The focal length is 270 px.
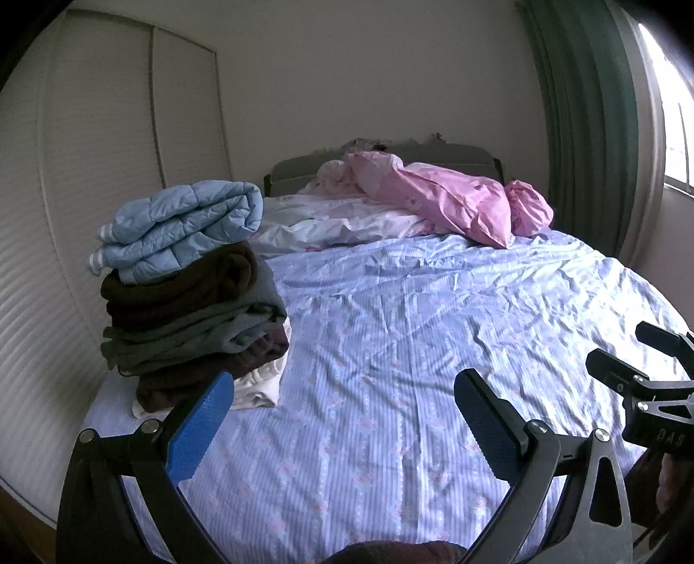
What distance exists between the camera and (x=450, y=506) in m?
0.236

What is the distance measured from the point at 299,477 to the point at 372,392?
0.181 m

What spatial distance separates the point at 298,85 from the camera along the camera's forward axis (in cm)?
173.7

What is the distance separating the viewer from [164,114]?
3.826 feet

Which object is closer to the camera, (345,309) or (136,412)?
(136,412)

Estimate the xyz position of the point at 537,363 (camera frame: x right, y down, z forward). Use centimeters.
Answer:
(35.8, 12.8, 38.7)

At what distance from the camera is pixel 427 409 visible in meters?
0.365

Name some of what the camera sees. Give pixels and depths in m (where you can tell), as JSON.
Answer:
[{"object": "green curtain", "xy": [581, 109]}, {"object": "wrinkled blue striped sheet", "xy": [412, 339], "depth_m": 0.505}, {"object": "white wardrobe", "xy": [109, 130]}]

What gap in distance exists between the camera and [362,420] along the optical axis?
14.48 inches

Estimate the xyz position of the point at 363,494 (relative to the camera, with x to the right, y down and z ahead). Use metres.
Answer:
(0.024, 0.256, 0.269)

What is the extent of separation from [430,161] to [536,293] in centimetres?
162.6

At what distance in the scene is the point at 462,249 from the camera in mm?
788

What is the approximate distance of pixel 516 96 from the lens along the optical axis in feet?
4.889

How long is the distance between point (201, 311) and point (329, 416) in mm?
250

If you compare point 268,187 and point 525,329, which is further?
point 268,187

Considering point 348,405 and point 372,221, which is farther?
point 372,221

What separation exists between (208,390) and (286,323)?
49.0 cm

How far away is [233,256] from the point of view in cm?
33.7
